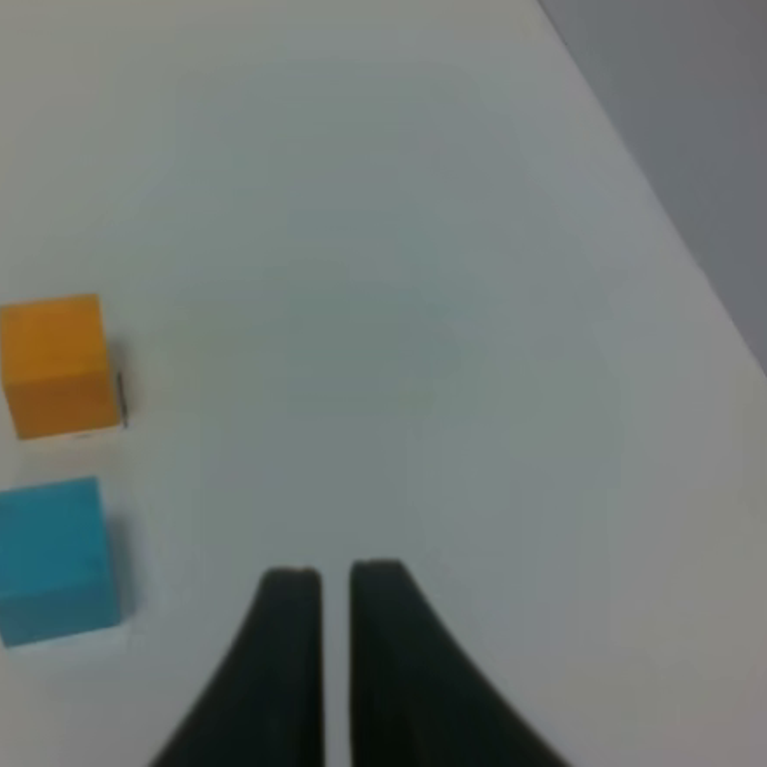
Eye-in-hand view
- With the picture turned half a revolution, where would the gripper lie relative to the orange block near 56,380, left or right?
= left
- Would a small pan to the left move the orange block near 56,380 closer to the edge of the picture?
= no
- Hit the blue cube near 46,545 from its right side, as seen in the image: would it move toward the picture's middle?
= no
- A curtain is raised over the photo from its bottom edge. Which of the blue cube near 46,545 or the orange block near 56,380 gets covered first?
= the blue cube
